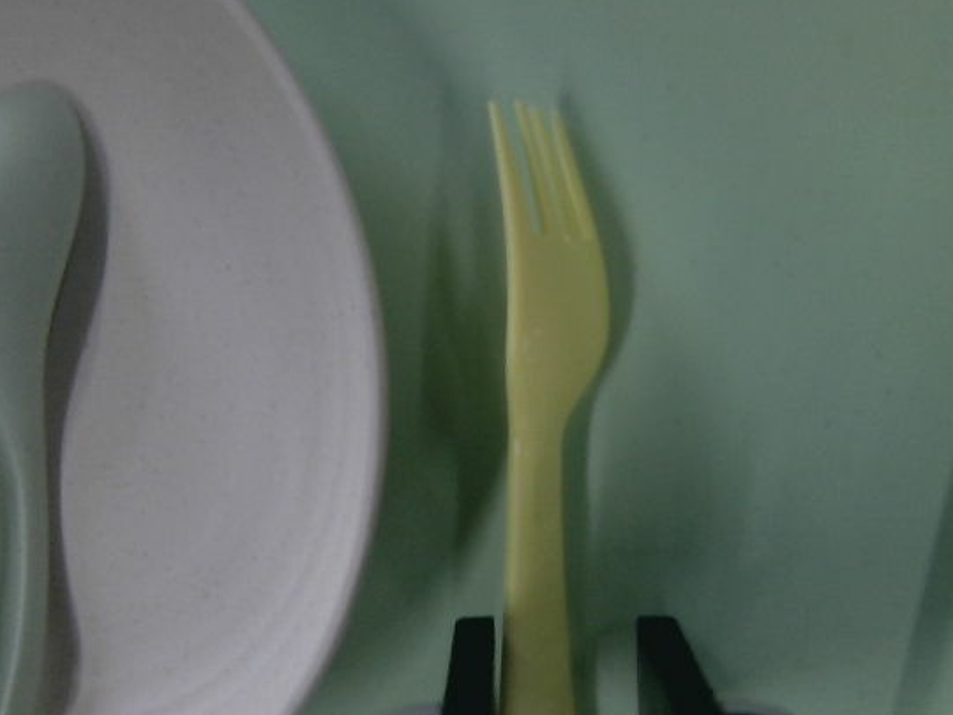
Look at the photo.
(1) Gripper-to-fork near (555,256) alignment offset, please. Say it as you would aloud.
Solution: Zero centimetres left, eight centimetres up
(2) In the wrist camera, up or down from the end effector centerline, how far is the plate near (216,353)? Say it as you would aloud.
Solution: Six centimetres up
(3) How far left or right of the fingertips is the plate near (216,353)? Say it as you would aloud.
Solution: Seven centimetres left
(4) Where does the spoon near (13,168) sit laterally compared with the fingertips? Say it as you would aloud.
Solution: Eleven centimetres left
